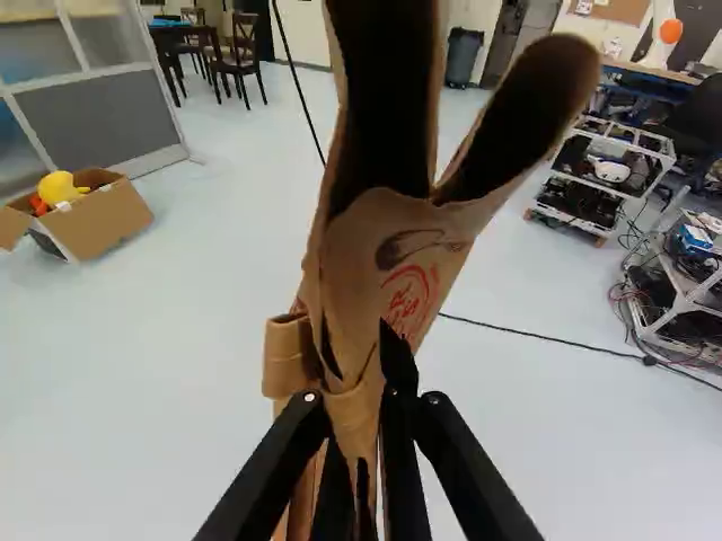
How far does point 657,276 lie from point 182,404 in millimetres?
2245

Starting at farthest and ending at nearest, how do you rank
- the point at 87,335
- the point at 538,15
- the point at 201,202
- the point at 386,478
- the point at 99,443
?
the point at 538,15, the point at 201,202, the point at 87,335, the point at 99,443, the point at 386,478

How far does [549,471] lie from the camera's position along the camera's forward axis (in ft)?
2.904

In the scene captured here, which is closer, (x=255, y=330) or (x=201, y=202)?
(x=255, y=330)

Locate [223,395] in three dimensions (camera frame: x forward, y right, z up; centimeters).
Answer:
(99.5, -54.6, -41.6)

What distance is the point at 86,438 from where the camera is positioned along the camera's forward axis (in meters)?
0.849

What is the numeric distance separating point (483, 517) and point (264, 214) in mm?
2028

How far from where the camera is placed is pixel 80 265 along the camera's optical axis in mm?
1402

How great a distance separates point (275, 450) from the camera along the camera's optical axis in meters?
0.100

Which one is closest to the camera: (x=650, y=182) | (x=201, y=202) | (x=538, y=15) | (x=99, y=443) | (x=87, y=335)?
(x=99, y=443)

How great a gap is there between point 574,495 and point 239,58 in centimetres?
478.2

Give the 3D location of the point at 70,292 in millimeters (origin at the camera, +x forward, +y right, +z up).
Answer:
(1269, -1455, -48)

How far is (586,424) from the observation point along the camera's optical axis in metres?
1.001

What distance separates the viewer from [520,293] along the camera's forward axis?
1.499 metres

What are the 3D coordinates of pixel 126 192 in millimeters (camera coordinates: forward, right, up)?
(1459, -1342, 496)

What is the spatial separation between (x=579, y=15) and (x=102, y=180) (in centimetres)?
724.6

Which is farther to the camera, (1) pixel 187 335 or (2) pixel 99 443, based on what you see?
(1) pixel 187 335

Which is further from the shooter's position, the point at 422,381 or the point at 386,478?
the point at 422,381

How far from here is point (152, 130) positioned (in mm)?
2072

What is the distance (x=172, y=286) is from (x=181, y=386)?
0.578 metres

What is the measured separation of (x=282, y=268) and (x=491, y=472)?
1512 millimetres

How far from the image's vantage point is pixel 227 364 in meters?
1.082

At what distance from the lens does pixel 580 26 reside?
4.414 metres
